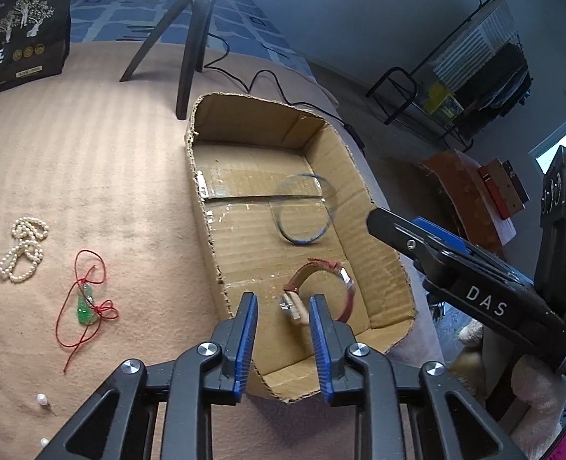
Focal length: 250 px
Q1. How far does the open cardboard box at pixel column 371, row 272 lie from the point of view of this shot? Answer in a sentence.
A1. The image puts the open cardboard box at pixel column 371, row 272 at a depth of 10.1 inches.

Q2. Which is at less depth: the spot at pixel column 337, row 159 or the spot at pixel column 158, row 216? Answer in a sentence.
A2. For the spot at pixel column 337, row 159 versus the spot at pixel column 158, row 216, closer to the camera is the spot at pixel column 158, row 216.

Q3. What distance is the tripod at pixel column 190, row 47 from the camera at? Answer in a sentence.
A3. Seen from the camera, the tripod at pixel column 190, row 47 lies at a depth of 8.8 inches.

Q4. Tell me the distance between the camera and the spot at pixel column 406, row 376. Answer in a sentence.
A4. The camera is separated from the spot at pixel column 406, row 376 by 2.6 inches.

Q5. What's the range from the camera to the spot at pixel column 343, row 294? Answer in a sentence.
A5. The depth at the spot at pixel column 343, row 294 is 9.8 inches.

